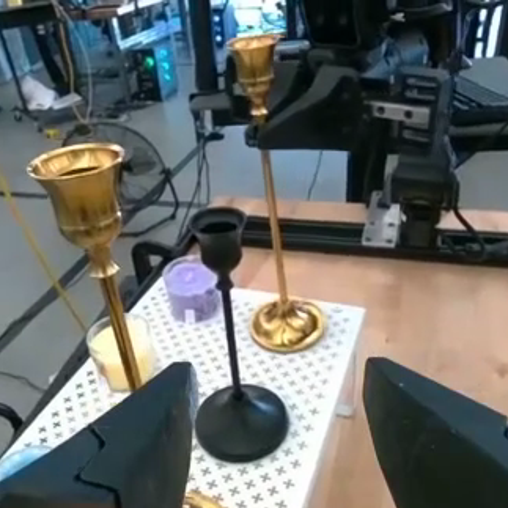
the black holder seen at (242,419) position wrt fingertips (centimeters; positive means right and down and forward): (+0.0, +15.2, +20.8)
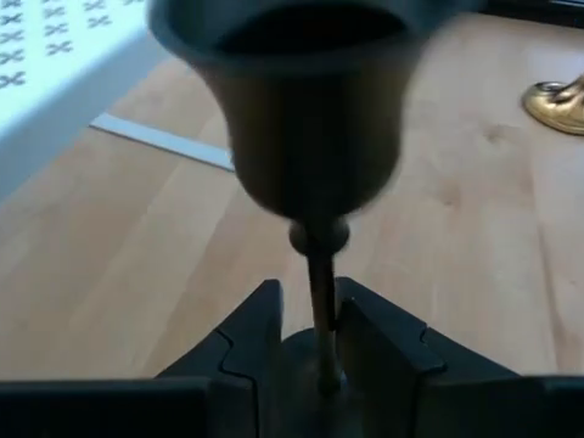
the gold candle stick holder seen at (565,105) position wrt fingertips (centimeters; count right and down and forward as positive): (+22.5, -3.8, +22.6)
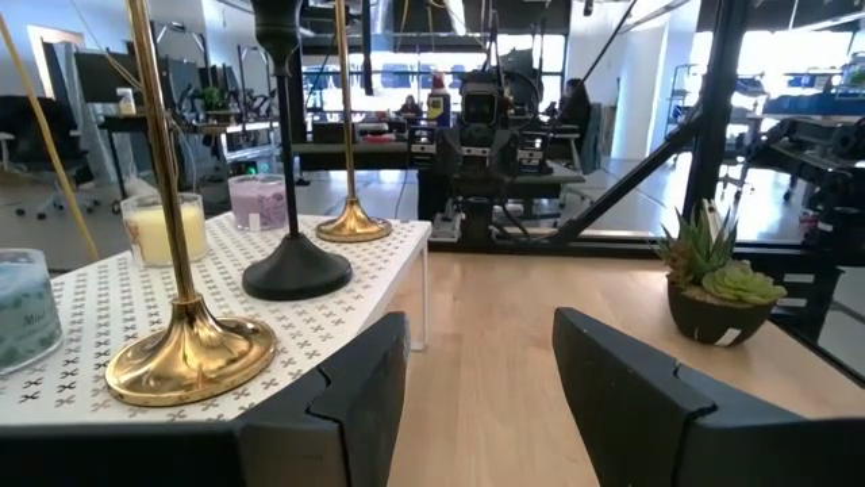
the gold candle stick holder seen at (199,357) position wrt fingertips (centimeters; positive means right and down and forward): (-10.8, +4.8, +5.6)
